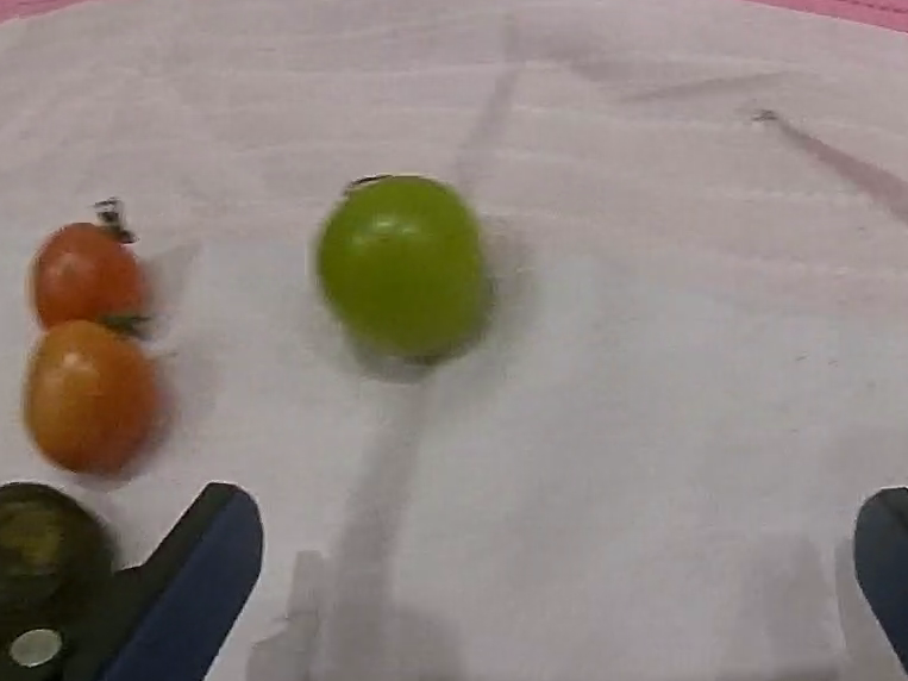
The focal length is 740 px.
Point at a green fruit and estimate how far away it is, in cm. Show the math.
Position in the image: (401, 264)
Endpoints: (402, 175), (402, 360)
Apparent size = 360 - 175 = 185 px
Physical size ≈ 3.7 cm
Depth = focal length × physical size / apparent size = 740 × 3.7 / 185 = 14.8 cm
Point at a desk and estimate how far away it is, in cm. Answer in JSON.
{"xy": [791, 214], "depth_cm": 17.0}
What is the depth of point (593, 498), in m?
0.135
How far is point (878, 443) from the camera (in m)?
0.137
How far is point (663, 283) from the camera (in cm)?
16.2
